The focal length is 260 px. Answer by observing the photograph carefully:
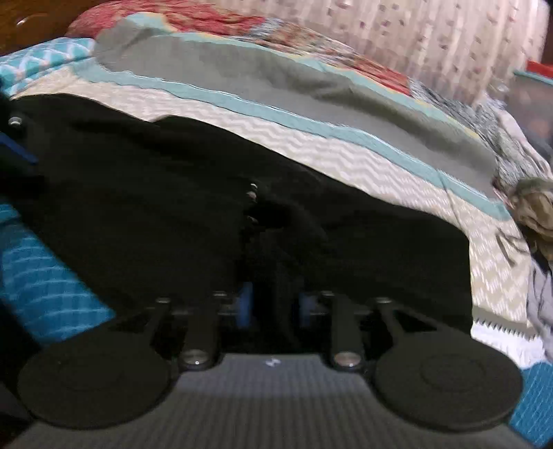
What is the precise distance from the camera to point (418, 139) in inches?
19.61

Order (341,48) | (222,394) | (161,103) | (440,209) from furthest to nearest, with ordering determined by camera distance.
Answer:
(341,48) > (161,103) > (440,209) > (222,394)

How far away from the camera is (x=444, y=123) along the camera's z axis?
1.636 ft

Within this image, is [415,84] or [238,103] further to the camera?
[415,84]

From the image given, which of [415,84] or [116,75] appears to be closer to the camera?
[116,75]

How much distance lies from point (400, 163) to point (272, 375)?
40.3 centimetres

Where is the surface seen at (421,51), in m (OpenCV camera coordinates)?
(0.692, -0.839, 0.891)

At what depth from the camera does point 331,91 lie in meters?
0.523

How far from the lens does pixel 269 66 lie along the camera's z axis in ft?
1.792

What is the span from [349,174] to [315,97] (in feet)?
1.072

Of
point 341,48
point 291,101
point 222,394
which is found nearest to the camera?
point 222,394

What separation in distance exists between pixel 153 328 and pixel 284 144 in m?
0.312

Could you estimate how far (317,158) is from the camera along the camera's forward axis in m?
0.321

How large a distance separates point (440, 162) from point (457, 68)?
93.9 cm

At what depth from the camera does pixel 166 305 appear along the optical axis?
0.271 ft

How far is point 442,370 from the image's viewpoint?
0.151 ft

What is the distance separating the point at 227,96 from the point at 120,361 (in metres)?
0.535

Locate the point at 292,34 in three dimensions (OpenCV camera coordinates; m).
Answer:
(0.060, -0.771, 0.835)

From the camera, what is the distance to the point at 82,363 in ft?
0.147

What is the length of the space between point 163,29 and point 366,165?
805 millimetres

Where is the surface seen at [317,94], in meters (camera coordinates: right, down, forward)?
(0.090, -0.298, 0.532)

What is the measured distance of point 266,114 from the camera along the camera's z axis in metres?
0.437
